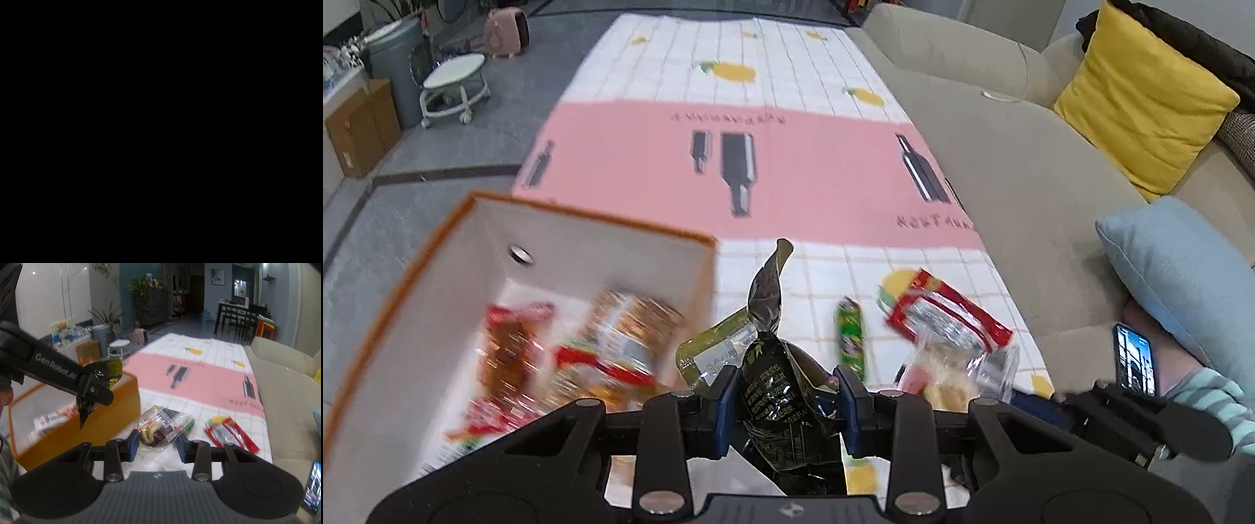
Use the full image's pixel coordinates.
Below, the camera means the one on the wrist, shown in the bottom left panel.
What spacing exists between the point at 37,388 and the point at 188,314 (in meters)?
5.881

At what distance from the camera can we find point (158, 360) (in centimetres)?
67.8

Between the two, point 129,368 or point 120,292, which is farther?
point 120,292

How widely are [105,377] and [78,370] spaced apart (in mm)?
104

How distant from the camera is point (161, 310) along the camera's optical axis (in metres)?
3.379

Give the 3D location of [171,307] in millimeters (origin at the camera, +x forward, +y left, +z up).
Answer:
(4077, -375, 2805)

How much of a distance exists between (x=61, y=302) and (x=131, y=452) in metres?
2.116

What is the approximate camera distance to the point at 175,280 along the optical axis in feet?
13.802

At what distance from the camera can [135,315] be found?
9.612 feet

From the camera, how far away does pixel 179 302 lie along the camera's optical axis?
15.098ft

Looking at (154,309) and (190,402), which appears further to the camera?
(154,309)

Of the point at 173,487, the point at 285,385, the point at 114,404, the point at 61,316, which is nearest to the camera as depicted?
the point at 173,487

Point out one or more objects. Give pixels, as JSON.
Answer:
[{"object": "clear wrapper", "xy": [160, 425]}]

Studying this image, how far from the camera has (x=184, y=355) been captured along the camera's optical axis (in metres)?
0.738

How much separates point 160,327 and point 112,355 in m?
2.107

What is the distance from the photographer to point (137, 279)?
2331 mm

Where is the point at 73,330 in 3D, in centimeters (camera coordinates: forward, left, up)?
(159.3, 111.0, 87.2)

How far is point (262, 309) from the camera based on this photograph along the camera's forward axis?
209.8 centimetres
